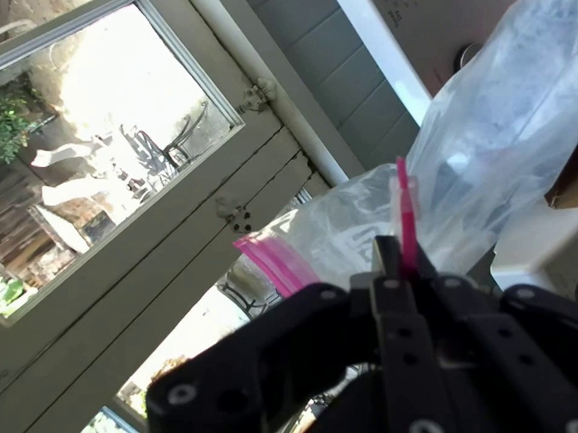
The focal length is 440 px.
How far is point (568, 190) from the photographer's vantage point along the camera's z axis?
1.581ft

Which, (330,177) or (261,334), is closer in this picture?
(261,334)

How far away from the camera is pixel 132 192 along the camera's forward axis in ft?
2.101

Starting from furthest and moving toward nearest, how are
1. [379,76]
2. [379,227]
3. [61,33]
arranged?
1. [379,76]
2. [61,33]
3. [379,227]

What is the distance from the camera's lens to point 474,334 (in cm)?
9.5

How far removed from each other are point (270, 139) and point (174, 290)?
0.932 ft

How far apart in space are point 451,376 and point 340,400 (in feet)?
0.079

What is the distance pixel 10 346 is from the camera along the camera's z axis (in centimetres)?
49.3

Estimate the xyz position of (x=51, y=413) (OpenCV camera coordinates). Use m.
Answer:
(-0.263, 0.219, 0.504)

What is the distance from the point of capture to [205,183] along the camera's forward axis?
650 mm

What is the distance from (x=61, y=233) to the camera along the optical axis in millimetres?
583

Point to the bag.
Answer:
(501, 121)

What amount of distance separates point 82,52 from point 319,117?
1.168ft

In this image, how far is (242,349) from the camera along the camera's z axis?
9.9 cm

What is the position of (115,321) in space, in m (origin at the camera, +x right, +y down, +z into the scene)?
(-0.212, 0.130, 0.556)

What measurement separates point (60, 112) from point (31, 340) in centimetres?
29.8

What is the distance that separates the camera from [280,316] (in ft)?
0.362

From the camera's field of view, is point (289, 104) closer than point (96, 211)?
No
